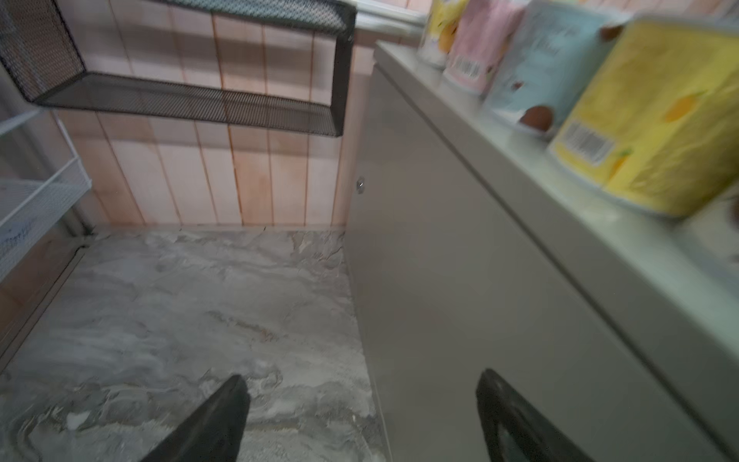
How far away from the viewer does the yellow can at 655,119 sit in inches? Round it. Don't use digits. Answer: four inches
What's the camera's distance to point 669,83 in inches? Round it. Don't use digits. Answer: four inches
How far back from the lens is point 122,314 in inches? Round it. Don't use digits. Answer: fifteen inches
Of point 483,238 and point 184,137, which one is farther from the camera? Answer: point 184,137
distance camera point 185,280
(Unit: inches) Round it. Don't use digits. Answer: seventeen inches
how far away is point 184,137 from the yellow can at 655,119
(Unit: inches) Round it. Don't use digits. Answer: twenty-two inches
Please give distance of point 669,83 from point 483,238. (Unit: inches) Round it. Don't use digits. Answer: four inches
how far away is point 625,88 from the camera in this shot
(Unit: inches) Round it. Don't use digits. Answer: four inches
